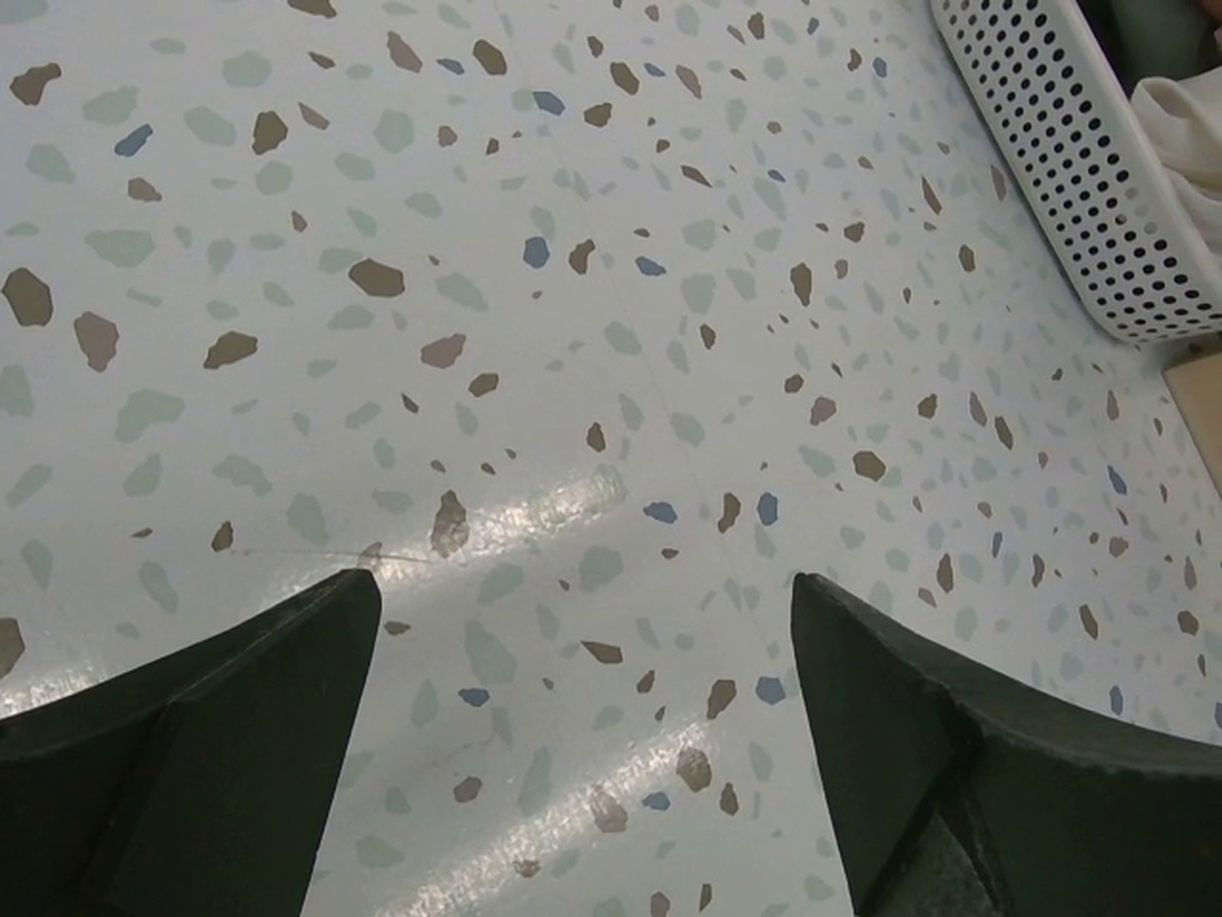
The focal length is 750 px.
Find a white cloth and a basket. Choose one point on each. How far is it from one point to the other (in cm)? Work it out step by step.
White cloth: pixel (1177, 113), depth ≈ 40.2 cm
Basket: pixel (1135, 256), depth ≈ 44.8 cm
Difference in the image plane ≈ 6.6 cm
Depth difference = 44.8 - 40.2 = 4.6 cm
Total distance = sqrt(difference in the image plane^2 + depth difference^2) = sqrt(6.6^2 + 4.6^2) = 8.0 cm
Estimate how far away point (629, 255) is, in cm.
35.0
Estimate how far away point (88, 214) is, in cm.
25.5
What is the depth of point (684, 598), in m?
0.32
